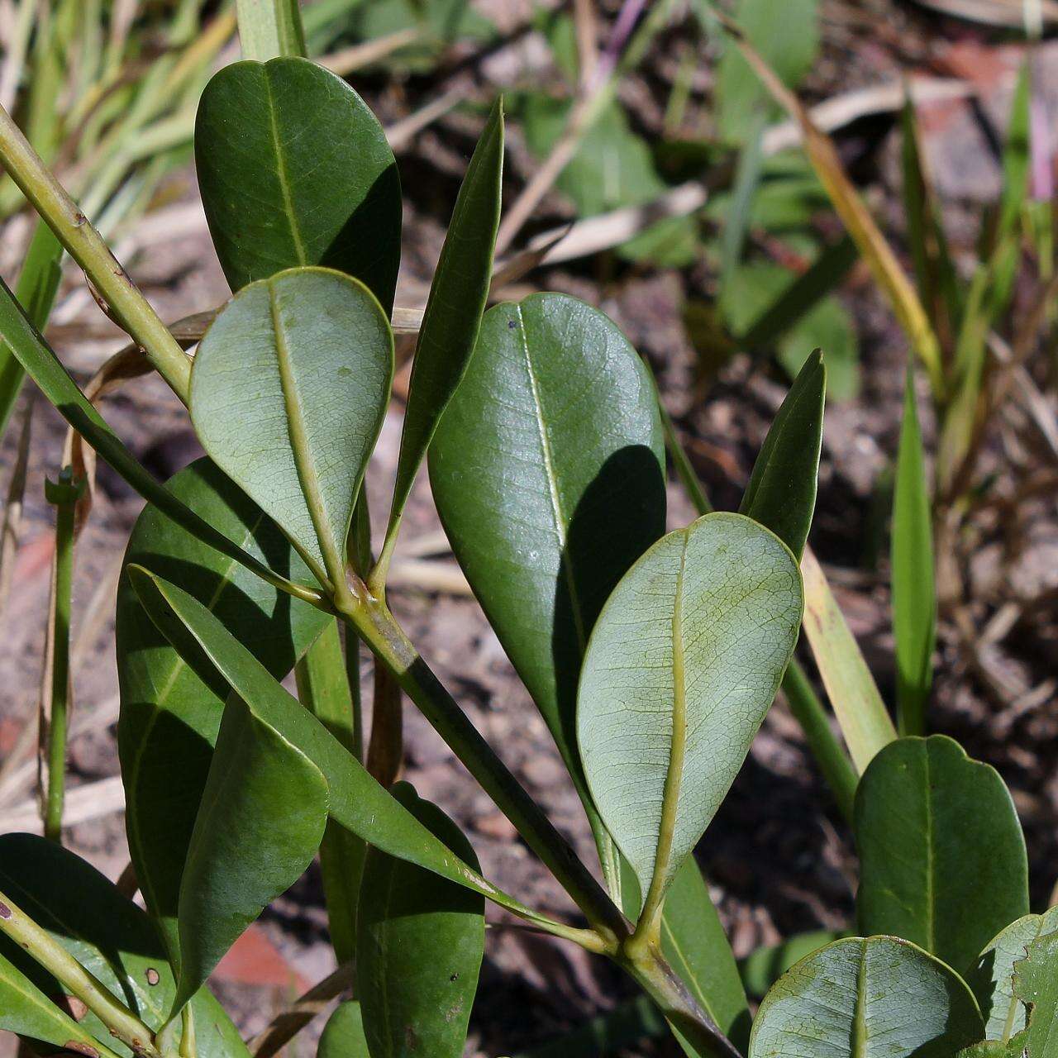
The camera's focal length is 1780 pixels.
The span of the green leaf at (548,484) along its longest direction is seven centimetres.
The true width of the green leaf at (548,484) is three centimetres.
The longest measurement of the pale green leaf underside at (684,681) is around four centimetres.
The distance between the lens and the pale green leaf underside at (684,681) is twenty centimetres.
